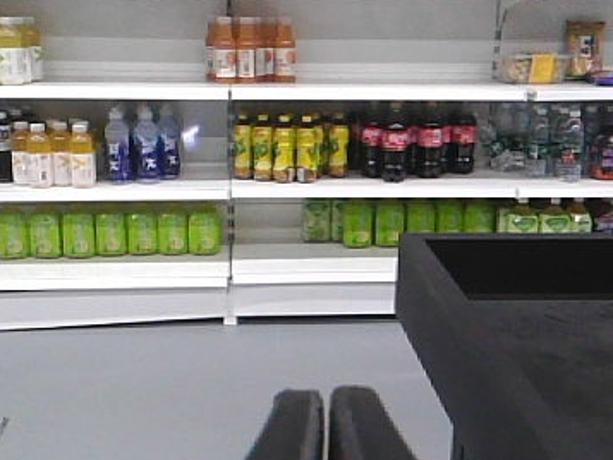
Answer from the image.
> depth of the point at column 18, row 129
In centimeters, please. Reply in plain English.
The depth of the point at column 18, row 129 is 245.5 cm.
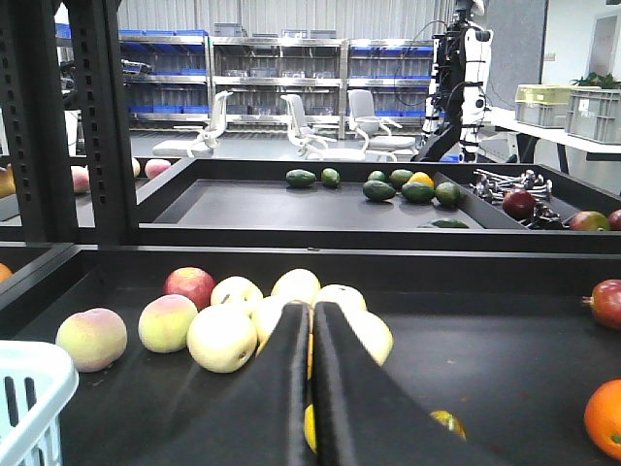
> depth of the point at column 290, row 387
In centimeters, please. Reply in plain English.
The depth of the point at column 290, row 387 is 7.9 cm.
